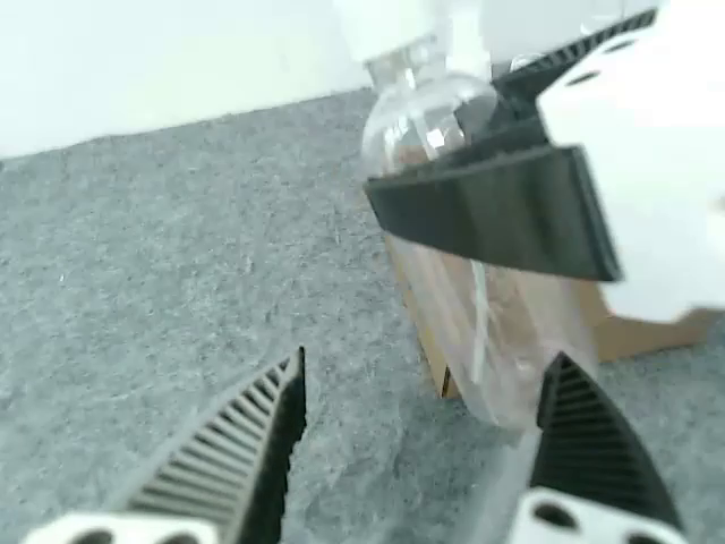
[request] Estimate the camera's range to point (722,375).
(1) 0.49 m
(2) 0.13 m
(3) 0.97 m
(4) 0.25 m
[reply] 4
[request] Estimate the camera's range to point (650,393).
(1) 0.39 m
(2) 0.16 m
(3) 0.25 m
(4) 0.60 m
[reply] 3
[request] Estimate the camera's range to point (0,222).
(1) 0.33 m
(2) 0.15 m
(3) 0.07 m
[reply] 1
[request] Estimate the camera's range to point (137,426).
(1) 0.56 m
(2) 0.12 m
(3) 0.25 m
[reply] 3
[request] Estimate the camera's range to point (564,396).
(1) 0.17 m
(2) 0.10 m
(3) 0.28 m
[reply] 2
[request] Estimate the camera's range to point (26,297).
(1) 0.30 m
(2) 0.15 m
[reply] 1
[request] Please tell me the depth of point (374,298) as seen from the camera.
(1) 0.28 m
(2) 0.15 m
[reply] 1
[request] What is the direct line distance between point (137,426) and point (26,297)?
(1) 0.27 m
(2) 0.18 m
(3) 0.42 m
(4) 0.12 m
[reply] 4
